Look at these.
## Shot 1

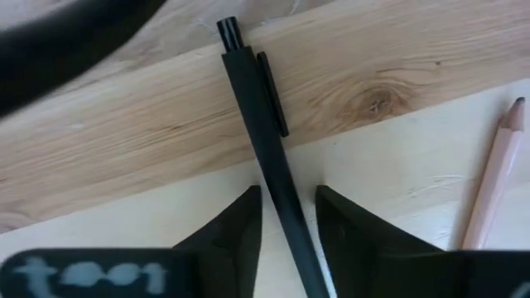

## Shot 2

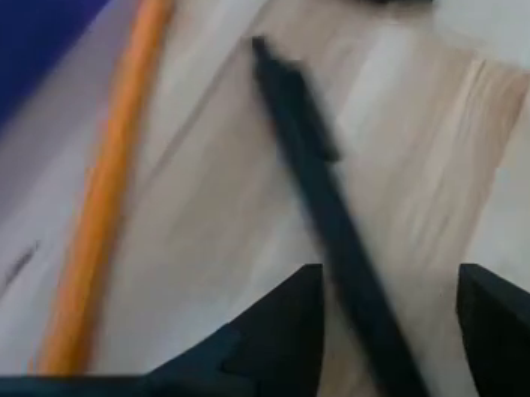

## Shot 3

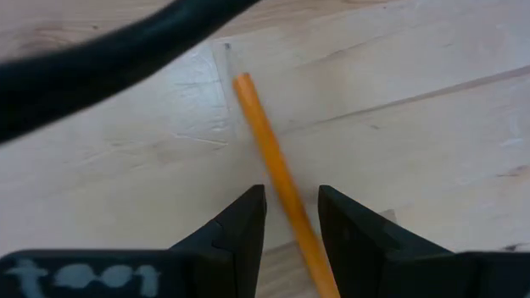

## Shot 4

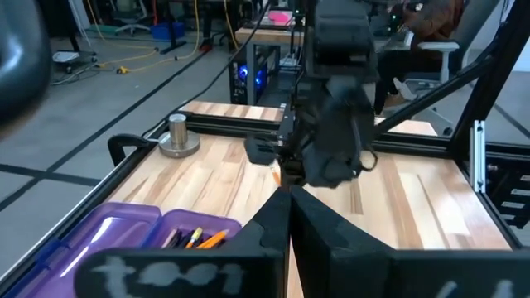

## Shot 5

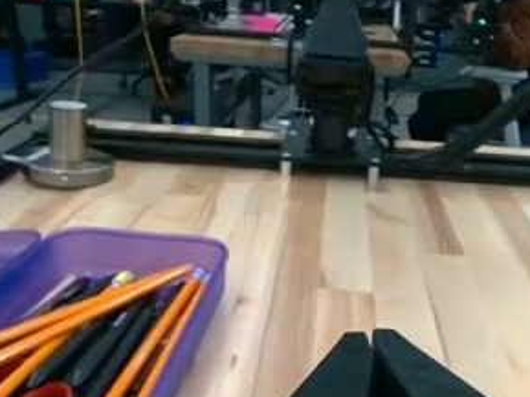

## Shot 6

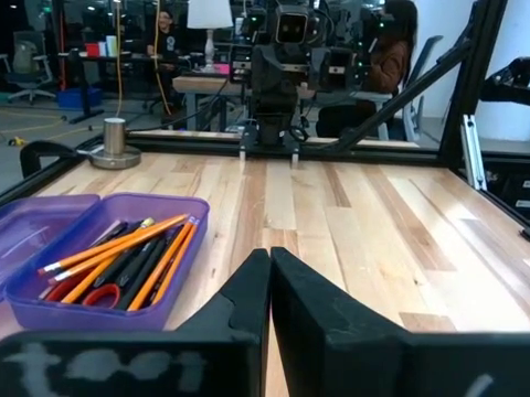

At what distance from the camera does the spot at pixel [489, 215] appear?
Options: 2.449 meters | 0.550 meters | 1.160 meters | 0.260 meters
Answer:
0.550 meters
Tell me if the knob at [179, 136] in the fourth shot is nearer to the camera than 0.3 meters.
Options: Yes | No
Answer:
No
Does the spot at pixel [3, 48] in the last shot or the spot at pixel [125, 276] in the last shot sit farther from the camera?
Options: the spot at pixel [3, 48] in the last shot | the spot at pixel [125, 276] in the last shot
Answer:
the spot at pixel [3, 48] in the last shot
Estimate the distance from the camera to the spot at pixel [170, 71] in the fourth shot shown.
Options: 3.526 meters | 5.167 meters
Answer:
3.526 meters
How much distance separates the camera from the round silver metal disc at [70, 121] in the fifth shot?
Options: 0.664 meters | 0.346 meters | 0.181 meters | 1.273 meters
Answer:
0.664 meters
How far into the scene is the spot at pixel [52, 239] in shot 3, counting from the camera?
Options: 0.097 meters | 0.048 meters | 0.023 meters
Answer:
0.097 meters
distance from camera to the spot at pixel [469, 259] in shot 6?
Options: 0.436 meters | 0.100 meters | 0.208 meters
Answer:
0.436 meters
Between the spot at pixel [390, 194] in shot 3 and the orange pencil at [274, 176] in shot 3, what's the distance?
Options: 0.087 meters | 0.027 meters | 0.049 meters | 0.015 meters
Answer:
0.049 meters
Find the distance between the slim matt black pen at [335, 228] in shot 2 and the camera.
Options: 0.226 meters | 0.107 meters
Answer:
0.107 meters
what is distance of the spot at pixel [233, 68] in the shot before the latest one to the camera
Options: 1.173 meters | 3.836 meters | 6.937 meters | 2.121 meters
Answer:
2.121 meters
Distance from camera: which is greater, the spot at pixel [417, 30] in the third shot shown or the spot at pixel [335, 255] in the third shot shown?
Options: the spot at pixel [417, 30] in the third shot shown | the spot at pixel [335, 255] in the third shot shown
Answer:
the spot at pixel [417, 30] in the third shot shown
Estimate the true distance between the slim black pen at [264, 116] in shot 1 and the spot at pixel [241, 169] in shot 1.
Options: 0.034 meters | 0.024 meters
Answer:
0.024 meters
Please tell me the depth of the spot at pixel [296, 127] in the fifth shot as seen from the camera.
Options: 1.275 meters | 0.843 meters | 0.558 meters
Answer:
0.843 meters
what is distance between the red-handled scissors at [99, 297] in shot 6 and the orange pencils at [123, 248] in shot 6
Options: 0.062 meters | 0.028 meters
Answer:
0.062 meters
